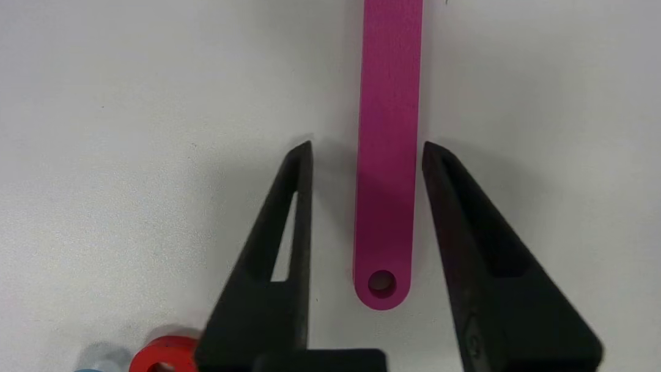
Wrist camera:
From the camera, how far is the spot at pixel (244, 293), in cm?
7.5 cm.
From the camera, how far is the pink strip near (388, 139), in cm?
11.6 cm.
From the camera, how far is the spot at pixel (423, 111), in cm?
13.1 cm.
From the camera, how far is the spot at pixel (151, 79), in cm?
13.5 cm.
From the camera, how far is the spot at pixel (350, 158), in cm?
13.2 cm.
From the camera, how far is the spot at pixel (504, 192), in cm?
13.2 cm.
